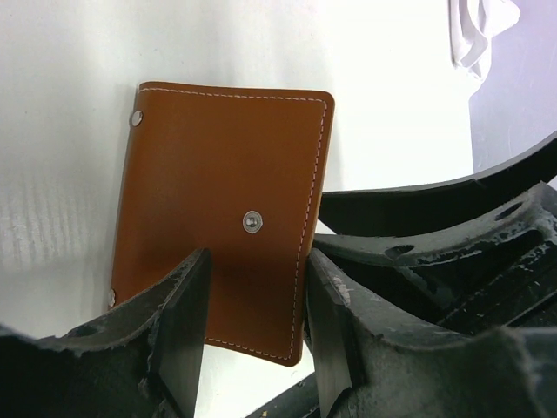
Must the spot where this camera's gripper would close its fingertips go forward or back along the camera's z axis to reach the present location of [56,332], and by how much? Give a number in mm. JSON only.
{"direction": "back", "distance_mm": 20}

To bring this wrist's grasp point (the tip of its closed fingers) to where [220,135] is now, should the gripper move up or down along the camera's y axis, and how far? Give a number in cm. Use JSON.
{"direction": "up", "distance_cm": 4.6}

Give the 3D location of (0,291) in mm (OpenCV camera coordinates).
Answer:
(-90, 27, 117)

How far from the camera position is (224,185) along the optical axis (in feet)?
0.456

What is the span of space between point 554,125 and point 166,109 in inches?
24.98

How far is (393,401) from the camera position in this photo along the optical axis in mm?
56

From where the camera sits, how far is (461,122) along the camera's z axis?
21.68 inches

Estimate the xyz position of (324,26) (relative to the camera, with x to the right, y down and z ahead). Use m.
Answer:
(0.033, -0.132, 0.273)

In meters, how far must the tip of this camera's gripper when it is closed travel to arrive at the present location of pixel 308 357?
0.126

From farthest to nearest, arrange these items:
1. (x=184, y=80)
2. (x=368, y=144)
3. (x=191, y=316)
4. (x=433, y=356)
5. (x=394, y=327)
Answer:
(x=368, y=144) > (x=184, y=80) > (x=191, y=316) > (x=394, y=327) > (x=433, y=356)

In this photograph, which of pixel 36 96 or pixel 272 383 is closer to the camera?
pixel 36 96

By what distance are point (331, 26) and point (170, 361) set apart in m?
0.271

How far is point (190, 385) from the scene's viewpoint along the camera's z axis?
0.103 m

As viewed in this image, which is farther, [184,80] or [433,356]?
[184,80]

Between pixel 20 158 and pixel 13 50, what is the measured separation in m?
0.037

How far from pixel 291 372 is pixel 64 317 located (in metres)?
0.145

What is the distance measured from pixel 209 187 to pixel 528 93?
64.0 cm

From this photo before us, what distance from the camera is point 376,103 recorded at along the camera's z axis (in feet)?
1.103

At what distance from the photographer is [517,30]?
60.4 centimetres

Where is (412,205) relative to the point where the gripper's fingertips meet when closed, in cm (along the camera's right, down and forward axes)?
(7.3, -2.1, 3.5)

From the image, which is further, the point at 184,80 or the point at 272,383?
the point at 272,383

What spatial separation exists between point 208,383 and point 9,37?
16.6 cm

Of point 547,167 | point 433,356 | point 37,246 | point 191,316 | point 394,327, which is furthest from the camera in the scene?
point 547,167

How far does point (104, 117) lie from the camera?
146 mm

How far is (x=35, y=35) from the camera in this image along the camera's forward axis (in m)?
0.127

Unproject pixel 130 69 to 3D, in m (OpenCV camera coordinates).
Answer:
(-0.062, -0.059, 0.155)

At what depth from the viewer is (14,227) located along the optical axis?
0.120 m
